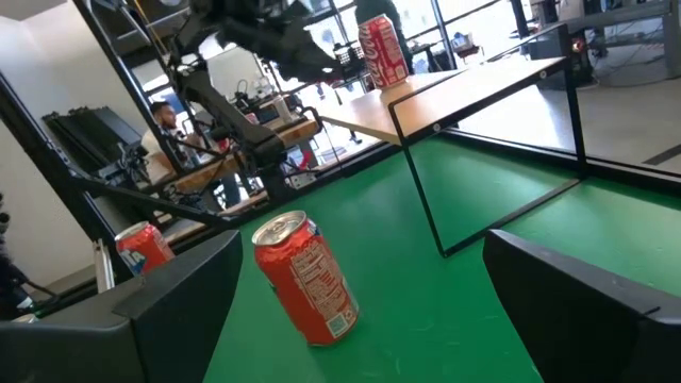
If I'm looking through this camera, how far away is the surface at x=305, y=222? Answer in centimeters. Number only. 31.7
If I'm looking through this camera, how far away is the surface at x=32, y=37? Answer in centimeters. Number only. 270.8
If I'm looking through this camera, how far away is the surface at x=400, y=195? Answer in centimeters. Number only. 58.3
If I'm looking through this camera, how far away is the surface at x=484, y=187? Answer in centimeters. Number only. 50.0
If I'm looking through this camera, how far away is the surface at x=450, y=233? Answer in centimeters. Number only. 43.0
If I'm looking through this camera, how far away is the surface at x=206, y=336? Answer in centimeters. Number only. 8.4
